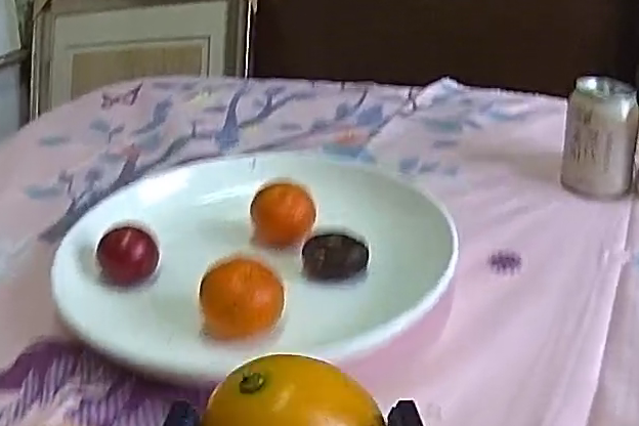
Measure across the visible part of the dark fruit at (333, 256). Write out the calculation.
Actual size ≈ 4.1 cm
Edges: (301, 256), (368, 256)
Apparent size = 368 − 301 = 67 px
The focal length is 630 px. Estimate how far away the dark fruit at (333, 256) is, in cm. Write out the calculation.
Depth = focal length × actual size / apparent size = 630 × 4.1 / 67 = 38.6 cm
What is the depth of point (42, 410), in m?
0.317
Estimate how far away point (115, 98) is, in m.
0.802
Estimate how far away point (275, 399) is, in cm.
10.8
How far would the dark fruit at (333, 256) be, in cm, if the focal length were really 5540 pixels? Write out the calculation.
Depth = focal length × actual size / apparent size = 5540 × 4.1 / 67 = 339.0 cm
